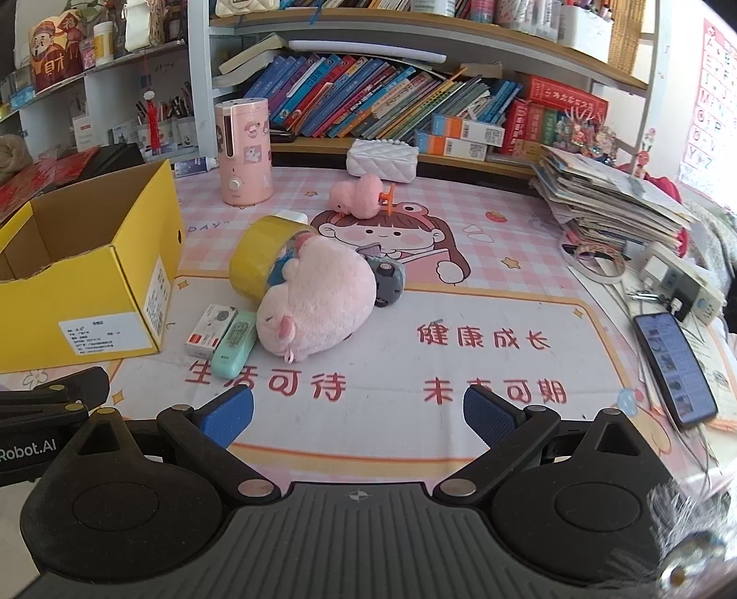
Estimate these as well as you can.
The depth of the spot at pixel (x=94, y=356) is 25.7cm.
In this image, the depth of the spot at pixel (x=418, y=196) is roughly 55.6cm.
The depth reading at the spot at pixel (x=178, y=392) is 25.2cm.
